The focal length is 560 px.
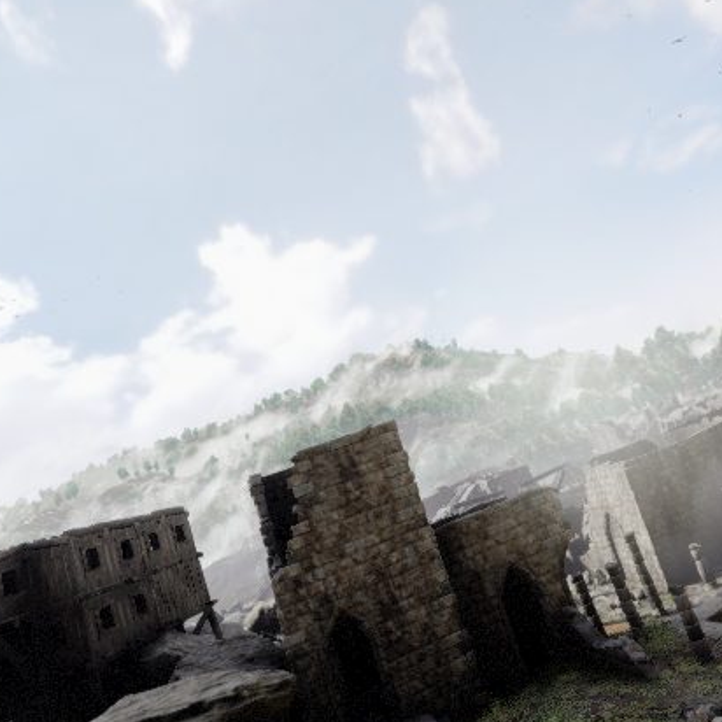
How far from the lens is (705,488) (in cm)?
3200

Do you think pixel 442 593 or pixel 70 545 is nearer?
pixel 442 593

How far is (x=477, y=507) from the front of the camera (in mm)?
26371

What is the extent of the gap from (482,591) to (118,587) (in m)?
18.1

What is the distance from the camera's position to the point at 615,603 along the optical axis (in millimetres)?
30377

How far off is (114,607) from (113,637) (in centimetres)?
131

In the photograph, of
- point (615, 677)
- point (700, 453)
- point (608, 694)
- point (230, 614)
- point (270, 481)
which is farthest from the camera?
point (230, 614)

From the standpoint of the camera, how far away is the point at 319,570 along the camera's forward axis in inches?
825

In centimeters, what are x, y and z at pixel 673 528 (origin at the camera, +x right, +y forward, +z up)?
(1798, 3102, -960)

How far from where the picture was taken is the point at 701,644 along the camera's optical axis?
19419 mm

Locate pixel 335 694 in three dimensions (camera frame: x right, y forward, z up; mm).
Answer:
(-674, 20019, -11176)

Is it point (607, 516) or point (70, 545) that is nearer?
point (70, 545)

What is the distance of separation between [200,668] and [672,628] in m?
19.4

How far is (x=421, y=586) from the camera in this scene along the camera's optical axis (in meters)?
21.1

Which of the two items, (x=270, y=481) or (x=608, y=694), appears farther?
(x=270, y=481)

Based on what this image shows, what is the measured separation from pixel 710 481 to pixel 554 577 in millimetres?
16305

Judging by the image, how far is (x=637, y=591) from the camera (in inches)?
1187

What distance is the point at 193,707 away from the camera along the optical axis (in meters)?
18.7

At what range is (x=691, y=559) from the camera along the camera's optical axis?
30728 mm

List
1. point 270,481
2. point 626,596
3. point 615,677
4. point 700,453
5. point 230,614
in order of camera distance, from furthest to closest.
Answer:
1. point 230,614
2. point 700,453
3. point 270,481
4. point 626,596
5. point 615,677

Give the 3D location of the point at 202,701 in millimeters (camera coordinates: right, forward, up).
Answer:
(-4639, 18626, -10322)

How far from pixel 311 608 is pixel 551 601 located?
31.4 feet

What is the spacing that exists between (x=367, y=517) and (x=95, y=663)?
14.6 meters
